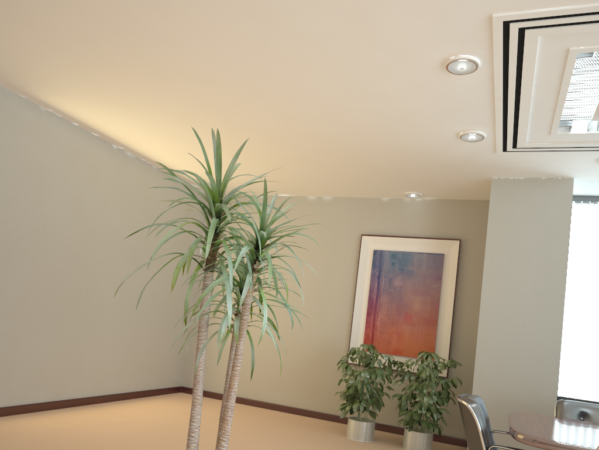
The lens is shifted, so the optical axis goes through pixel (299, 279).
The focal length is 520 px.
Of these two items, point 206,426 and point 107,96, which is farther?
point 206,426

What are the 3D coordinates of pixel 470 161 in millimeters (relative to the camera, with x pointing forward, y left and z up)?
(5175, -1711, 1187)

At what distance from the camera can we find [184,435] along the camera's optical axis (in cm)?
509

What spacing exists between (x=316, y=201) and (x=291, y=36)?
13.3 ft

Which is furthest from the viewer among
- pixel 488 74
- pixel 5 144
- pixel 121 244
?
pixel 121 244

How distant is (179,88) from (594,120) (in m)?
3.40

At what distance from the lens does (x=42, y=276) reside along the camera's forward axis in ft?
17.3

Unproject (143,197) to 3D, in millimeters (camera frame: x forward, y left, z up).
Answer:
(6621, 2001, 1053)

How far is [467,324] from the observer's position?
20.9 ft

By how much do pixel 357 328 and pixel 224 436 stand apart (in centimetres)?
474

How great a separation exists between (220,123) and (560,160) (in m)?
3.25

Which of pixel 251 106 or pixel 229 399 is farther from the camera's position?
pixel 251 106

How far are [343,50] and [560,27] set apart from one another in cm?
128

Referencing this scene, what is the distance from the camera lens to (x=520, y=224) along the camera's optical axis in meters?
5.42

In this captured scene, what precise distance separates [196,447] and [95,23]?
2.85m

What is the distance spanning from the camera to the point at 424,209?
6.75 m

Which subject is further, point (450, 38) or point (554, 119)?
point (554, 119)

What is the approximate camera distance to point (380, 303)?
6.77m

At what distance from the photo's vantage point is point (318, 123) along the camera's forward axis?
4.67m

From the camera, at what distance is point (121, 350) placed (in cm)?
646

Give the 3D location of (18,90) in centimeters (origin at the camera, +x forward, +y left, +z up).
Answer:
(476, 259, 175)

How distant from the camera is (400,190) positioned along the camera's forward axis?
21.3 feet

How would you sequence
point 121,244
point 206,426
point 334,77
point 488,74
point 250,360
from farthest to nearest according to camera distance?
1. point 250,360
2. point 121,244
3. point 206,426
4. point 334,77
5. point 488,74
